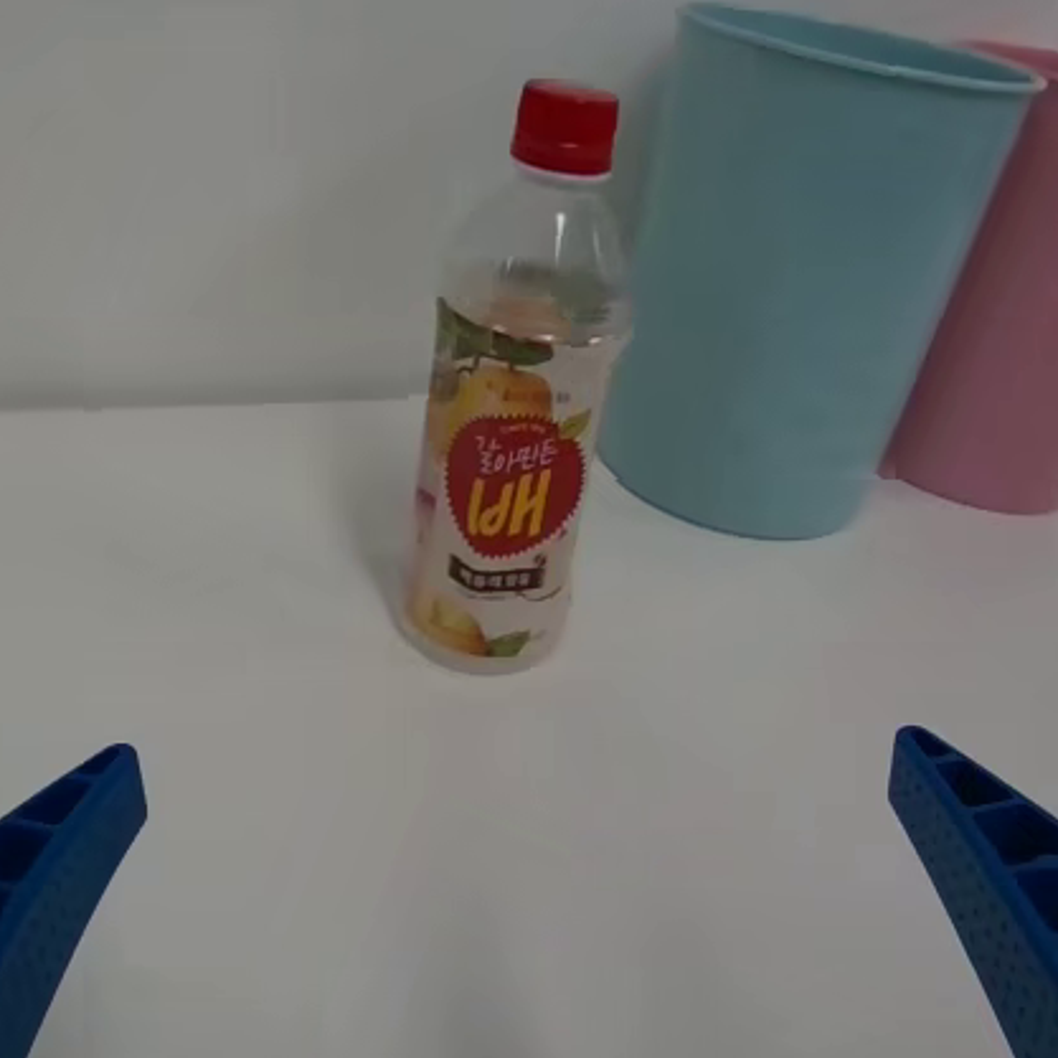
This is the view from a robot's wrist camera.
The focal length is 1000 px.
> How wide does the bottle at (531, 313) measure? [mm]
57 millimetres or so.
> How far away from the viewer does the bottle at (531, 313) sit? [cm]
Approximately 31.0 centimetres.
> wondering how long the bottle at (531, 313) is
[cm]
I'd say 20.9 centimetres.
